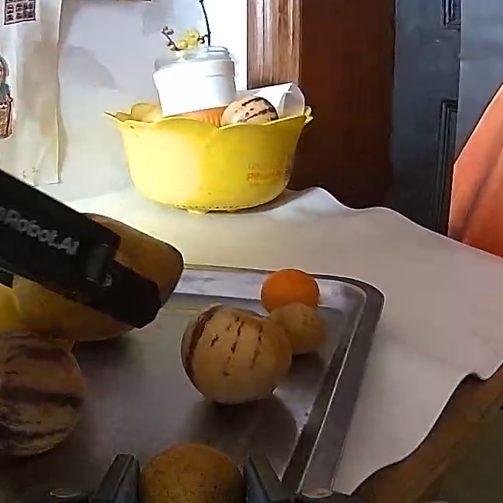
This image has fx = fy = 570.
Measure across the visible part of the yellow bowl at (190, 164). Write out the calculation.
Physical span ≈ 16.7 cm
Opposite edges: (126, 157), (293, 160)
Apparent span = sqrt((293 - 126)^2 + (160 - 157)^2) = 167 px
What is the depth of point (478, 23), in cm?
59.8
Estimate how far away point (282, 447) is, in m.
0.22
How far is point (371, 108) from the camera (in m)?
0.71
